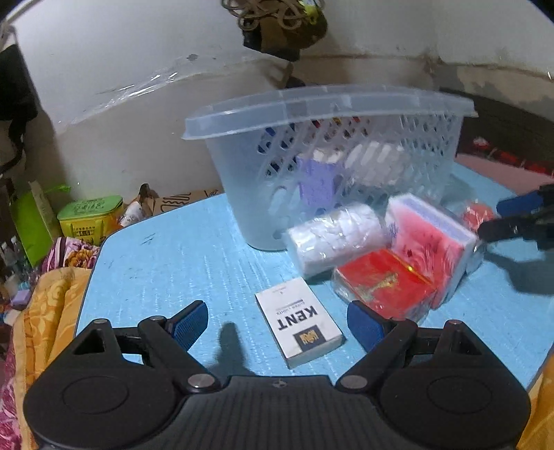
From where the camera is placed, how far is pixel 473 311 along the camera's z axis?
147 mm

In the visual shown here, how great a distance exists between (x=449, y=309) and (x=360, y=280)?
0.246ft

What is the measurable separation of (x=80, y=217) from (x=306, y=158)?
94.2cm

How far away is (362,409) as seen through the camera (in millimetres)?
48

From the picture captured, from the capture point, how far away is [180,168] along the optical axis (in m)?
0.938

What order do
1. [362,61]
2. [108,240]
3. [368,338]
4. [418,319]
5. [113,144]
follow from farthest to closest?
[362,61] → [113,144] → [108,240] → [418,319] → [368,338]

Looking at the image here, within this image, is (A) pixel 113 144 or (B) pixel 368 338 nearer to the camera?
(B) pixel 368 338

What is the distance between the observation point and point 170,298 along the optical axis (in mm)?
210

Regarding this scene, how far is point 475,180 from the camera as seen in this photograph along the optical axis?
0.307m

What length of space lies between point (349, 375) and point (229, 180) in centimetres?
16.5

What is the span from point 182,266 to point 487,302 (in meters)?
0.276

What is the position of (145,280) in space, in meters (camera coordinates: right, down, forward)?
(-0.133, 0.035, 0.235)

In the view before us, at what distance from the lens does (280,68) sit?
829 millimetres

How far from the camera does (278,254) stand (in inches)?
9.30

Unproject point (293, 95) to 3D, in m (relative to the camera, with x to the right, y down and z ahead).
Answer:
(0.022, -0.202, 0.303)

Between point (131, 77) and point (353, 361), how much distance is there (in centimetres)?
105.8

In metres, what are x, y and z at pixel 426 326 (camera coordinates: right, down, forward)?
(0.101, 0.054, 0.147)

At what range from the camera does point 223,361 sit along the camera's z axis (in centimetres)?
15.6

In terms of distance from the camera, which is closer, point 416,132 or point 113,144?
point 416,132

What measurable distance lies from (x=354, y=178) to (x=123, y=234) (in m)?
0.309

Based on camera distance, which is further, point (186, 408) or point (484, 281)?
point (484, 281)

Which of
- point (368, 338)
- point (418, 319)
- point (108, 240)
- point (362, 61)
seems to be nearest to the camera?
point (368, 338)

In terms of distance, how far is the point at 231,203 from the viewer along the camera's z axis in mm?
213
